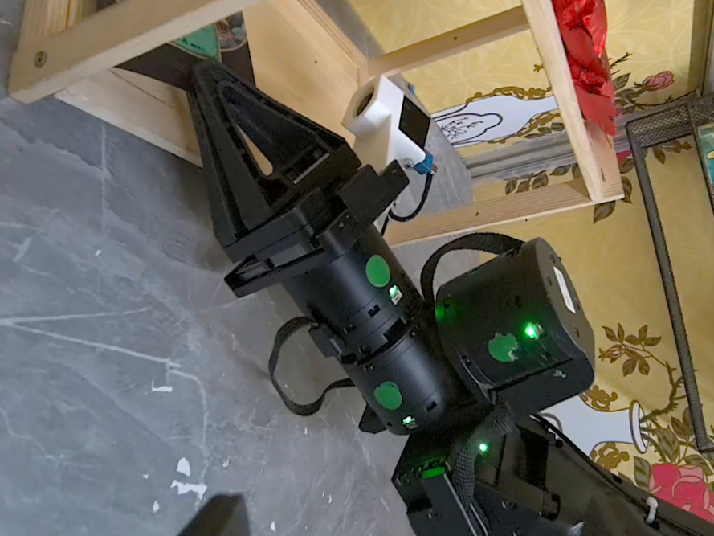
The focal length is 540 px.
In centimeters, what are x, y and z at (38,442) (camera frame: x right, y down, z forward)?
(-12.3, 6.3, 23.0)

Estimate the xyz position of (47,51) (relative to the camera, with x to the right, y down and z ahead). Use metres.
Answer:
(-0.124, -0.083, 0.225)

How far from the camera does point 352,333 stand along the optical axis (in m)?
0.272

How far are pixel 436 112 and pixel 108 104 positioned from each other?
63.7 centimetres

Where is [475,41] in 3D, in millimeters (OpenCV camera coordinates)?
(111, -195, 471)

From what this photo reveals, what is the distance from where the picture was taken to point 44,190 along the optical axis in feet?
0.797

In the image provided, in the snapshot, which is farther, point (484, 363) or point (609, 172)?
point (609, 172)

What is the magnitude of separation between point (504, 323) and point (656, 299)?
0.664m

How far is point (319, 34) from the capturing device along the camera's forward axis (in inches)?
17.62

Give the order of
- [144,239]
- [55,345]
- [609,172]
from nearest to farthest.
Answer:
[55,345], [144,239], [609,172]

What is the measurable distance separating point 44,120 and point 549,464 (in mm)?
292

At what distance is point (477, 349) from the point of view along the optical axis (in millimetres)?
256

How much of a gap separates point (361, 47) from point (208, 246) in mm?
355

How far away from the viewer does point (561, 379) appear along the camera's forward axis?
0.834ft

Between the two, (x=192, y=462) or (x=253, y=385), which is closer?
(x=192, y=462)

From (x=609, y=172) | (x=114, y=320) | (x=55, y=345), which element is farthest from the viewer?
(x=609, y=172)

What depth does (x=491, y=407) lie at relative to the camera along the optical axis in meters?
0.269

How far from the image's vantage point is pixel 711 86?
28.32 inches

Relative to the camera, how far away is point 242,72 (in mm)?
299

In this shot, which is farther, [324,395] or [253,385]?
[324,395]

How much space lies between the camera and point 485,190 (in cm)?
94.3

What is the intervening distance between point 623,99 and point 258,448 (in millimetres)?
750

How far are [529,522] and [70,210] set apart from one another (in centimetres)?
25.6
